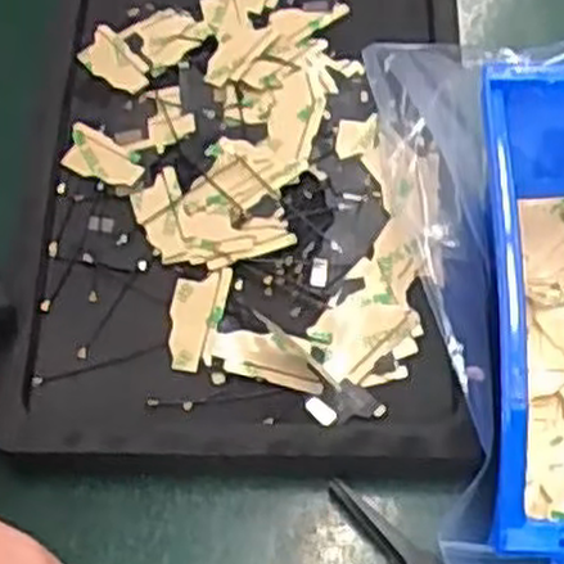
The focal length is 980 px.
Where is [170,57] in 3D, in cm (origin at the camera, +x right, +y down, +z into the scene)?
(-4.5, -9.0, 39.7)

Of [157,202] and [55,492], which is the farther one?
[157,202]

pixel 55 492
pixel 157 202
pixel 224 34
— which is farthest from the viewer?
pixel 224 34

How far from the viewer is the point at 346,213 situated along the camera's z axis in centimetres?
35.1

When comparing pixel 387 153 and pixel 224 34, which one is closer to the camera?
pixel 387 153

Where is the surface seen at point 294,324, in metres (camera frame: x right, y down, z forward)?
(0.004, 0.014, 0.329)

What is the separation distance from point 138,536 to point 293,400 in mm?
66

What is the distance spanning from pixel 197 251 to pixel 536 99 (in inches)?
4.87

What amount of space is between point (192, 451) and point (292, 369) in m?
0.044

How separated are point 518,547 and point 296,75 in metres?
0.203

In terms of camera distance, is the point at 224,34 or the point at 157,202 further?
the point at 224,34

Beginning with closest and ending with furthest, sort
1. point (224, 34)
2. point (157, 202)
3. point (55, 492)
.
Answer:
1. point (55, 492)
2. point (157, 202)
3. point (224, 34)

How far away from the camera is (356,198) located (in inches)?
13.92

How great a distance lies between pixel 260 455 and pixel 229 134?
0.427 ft

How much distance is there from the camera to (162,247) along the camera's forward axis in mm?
346

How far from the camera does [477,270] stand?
1.058 feet

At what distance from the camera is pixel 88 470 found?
12.57 inches

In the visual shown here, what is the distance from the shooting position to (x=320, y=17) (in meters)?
0.410

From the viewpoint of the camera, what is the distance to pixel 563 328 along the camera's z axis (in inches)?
12.44

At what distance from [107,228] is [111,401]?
7.0 centimetres

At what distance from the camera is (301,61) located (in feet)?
1.279

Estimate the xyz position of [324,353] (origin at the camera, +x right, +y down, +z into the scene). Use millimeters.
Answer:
(14, 24, 323)

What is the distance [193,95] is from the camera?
385mm
